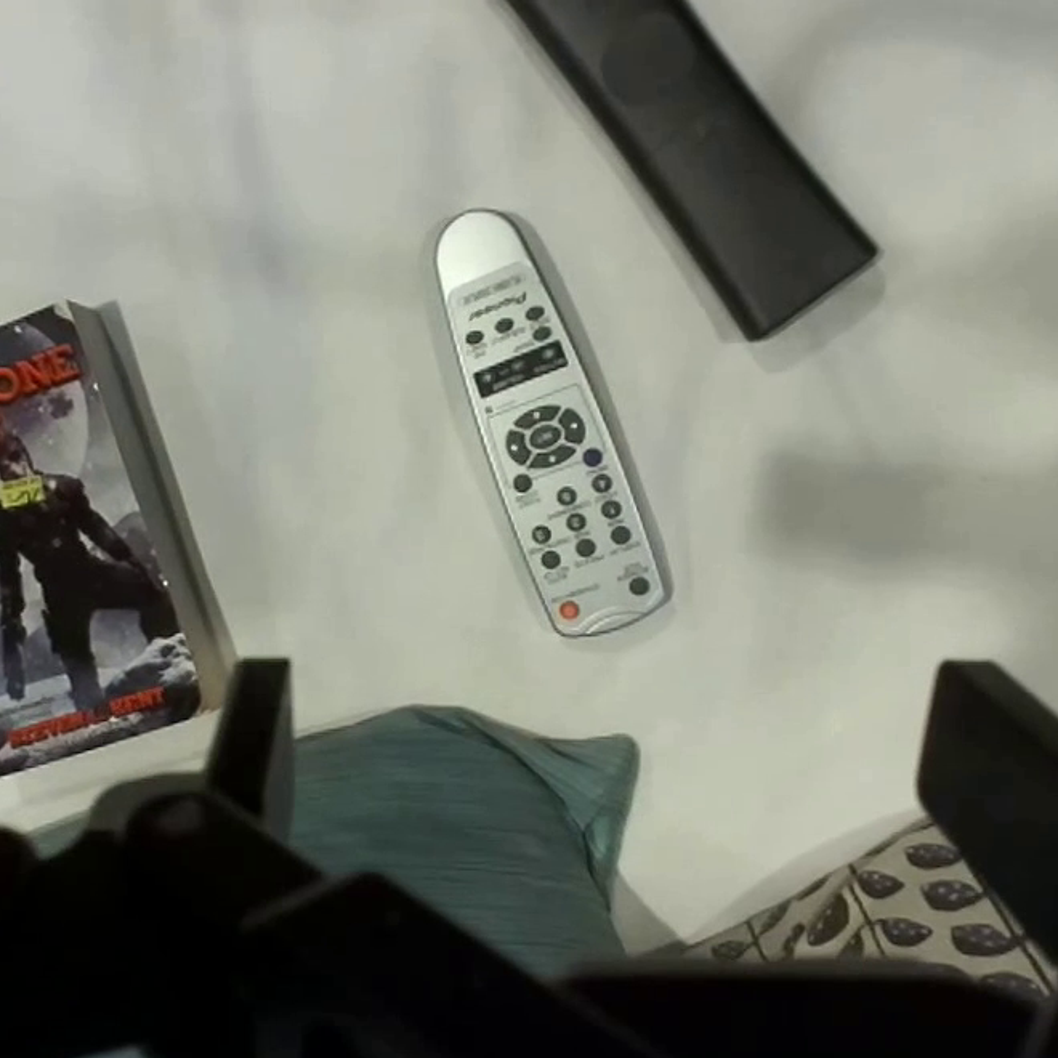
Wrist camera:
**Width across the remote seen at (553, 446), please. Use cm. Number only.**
4.6

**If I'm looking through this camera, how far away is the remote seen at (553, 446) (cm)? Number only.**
45.3

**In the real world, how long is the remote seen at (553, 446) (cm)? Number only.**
17.0

